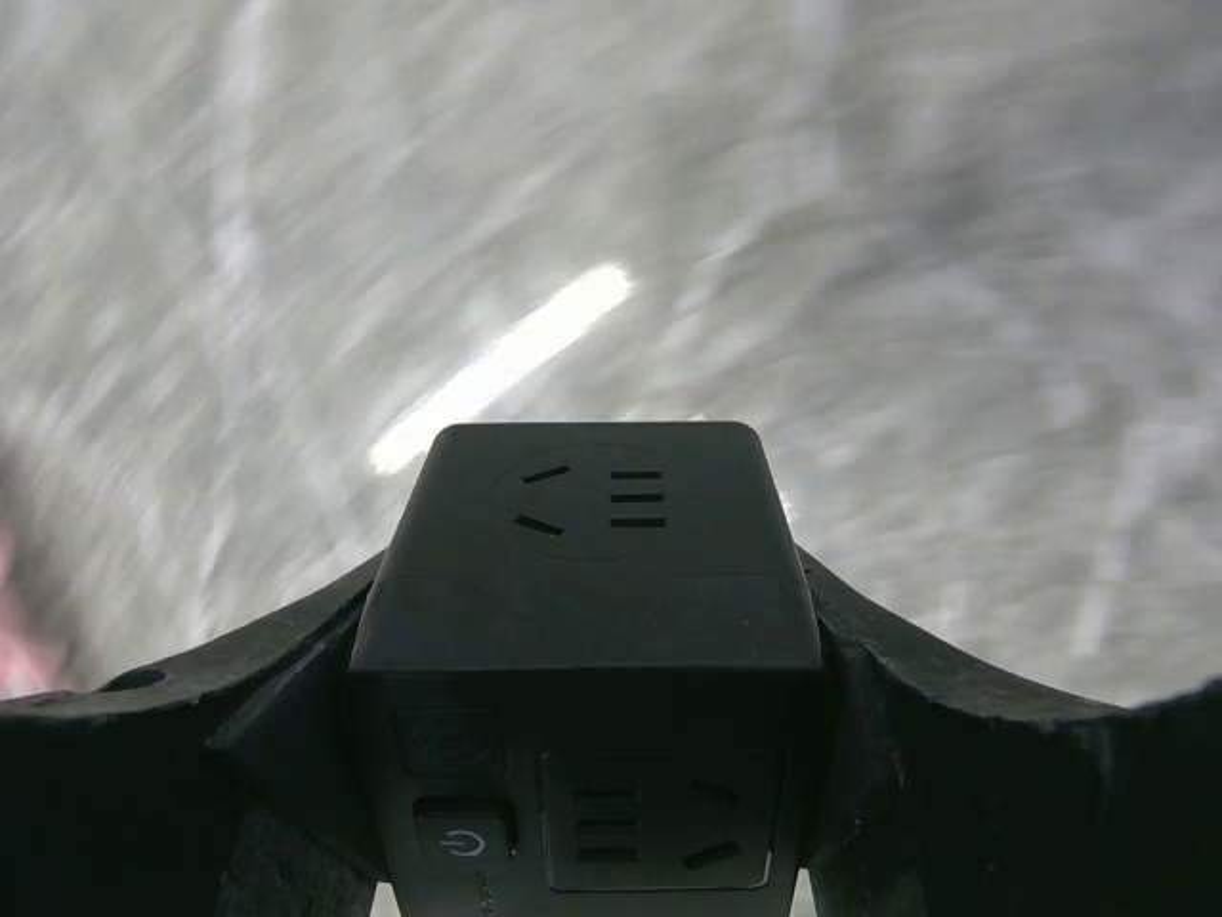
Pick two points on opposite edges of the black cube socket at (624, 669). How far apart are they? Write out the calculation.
True span ≈ 5.4 cm
Endpoints: (350, 669), (820, 669)
Span in the image = 820 − 350 = 470 px
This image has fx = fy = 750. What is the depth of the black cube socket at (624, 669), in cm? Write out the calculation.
Depth = focal length × true span / span in the image = 750 × 5.4 / 470 = 8.6 cm
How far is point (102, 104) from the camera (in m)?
0.282
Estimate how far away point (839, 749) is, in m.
0.088
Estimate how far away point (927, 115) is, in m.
0.216
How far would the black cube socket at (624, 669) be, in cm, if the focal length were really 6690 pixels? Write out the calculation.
Depth = focal length × true span / span in the image = 6690 × 5.4 / 470 = 76.9 cm
